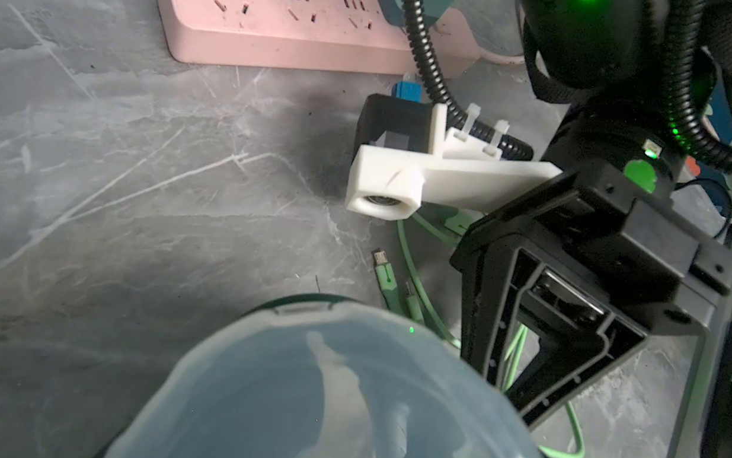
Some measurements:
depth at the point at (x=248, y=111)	8.5 in
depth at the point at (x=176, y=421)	2.6 in
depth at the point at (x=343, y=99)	10.2 in
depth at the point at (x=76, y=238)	5.9 in
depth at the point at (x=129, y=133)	6.9 in
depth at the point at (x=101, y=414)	5.4 in
